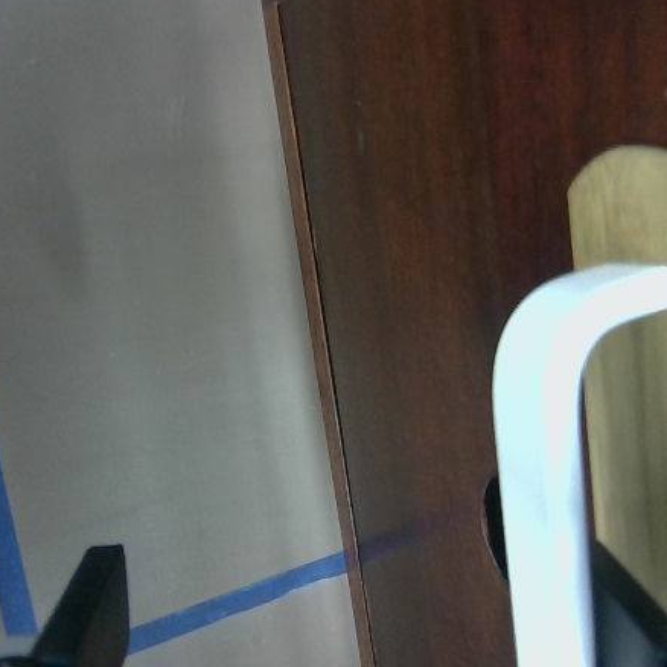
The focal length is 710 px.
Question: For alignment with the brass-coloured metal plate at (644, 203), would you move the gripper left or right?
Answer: right

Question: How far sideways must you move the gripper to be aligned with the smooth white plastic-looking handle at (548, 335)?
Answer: right by 32 millimetres

